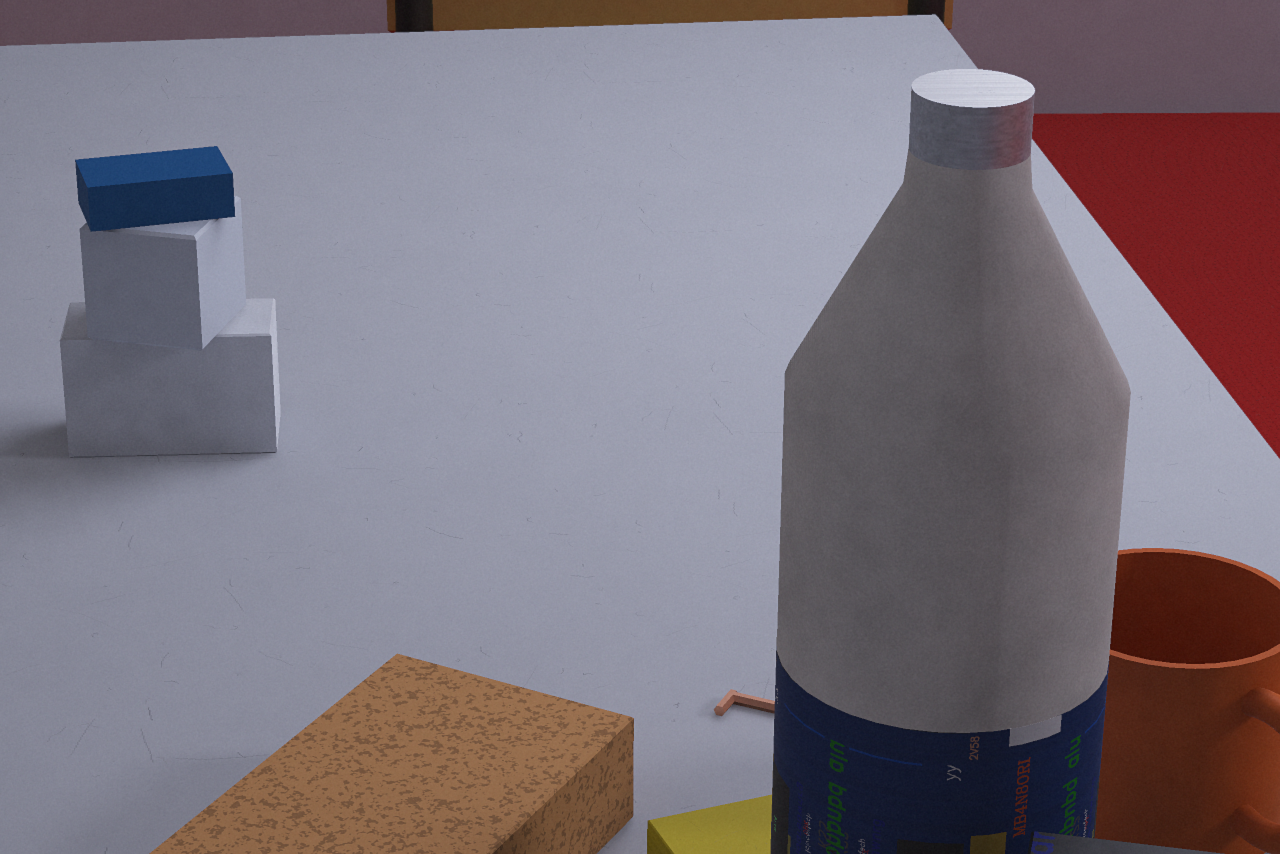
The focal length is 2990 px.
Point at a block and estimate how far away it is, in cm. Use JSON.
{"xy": [173, 390], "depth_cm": 125.2}
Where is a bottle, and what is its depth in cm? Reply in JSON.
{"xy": [948, 514], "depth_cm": 72.9}
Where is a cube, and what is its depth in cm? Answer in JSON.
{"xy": [164, 281], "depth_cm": 121.7}
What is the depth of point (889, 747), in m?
0.760
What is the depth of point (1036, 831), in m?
0.774
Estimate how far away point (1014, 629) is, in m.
0.745
